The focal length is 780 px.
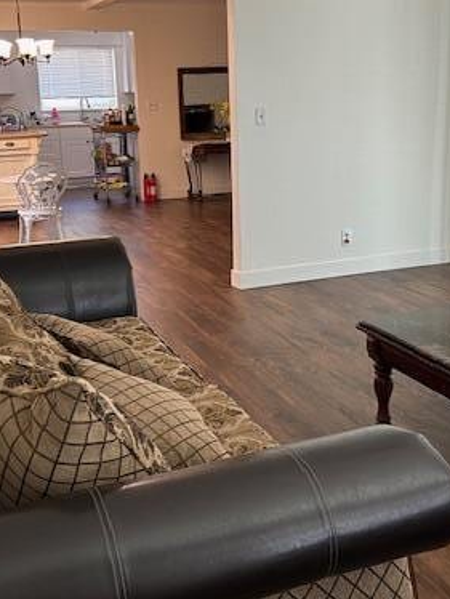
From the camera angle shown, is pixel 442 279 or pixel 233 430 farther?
pixel 442 279

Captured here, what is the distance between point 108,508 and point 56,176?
5.89 meters

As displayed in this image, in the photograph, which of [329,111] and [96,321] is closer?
[96,321]

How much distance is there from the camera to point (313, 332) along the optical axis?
14.5ft

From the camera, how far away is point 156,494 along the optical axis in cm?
122

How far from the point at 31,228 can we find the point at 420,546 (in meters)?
6.97

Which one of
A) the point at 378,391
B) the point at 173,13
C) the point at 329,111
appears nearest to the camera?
the point at 378,391

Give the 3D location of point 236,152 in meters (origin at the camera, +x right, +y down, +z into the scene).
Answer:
(0.07, -0.97, 5.16)

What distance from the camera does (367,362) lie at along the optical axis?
3.90m

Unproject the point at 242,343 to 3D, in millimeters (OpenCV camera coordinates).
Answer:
(96, 237, 4258)

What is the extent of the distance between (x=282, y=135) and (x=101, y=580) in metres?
4.43

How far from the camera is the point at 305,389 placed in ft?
11.7

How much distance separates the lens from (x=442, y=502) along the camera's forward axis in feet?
4.35

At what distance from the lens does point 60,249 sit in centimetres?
320

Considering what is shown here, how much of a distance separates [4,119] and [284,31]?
6.80 meters

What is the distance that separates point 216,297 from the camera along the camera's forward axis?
17.1 ft

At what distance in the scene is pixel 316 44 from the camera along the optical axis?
5.18m

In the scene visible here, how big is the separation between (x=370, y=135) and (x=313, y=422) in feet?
9.48

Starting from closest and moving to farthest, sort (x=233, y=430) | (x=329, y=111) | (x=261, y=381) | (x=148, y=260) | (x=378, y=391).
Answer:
(x=233, y=430)
(x=378, y=391)
(x=261, y=381)
(x=329, y=111)
(x=148, y=260)

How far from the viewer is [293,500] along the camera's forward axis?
49.2 inches

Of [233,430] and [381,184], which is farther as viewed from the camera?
[381,184]

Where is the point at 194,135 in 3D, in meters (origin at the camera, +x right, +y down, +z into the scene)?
(-0.39, -2.13, 10.12)

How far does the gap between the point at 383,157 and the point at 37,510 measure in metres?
4.82
